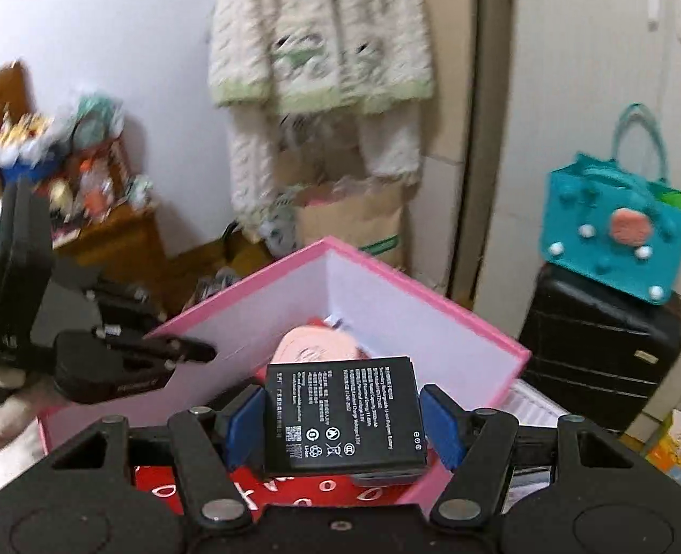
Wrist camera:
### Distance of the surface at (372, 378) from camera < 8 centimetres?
no

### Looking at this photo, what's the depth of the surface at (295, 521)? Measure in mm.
54 millimetres

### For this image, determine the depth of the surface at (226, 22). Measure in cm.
72.7 centimetres

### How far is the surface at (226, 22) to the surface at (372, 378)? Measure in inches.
34.7 inches

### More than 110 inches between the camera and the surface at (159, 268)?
no

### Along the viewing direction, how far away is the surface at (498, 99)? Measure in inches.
36.5 inches

